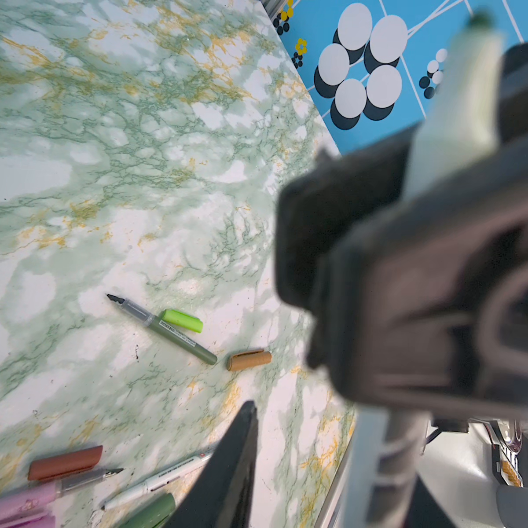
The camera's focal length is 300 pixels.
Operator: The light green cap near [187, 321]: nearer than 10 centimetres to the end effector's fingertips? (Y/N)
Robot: N
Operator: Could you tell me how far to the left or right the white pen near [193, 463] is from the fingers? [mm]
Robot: left 103 millimetres
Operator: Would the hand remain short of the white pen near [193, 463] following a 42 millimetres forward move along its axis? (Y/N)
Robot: Y
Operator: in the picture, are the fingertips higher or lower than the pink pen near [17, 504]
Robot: higher
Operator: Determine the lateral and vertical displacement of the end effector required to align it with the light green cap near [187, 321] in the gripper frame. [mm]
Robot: left 121 millimetres, down 117 millimetres
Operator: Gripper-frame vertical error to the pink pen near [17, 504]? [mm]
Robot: down 141 millimetres
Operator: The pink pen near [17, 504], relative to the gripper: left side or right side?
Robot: left
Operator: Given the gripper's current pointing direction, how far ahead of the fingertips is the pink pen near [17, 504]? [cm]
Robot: 4.3 centimetres
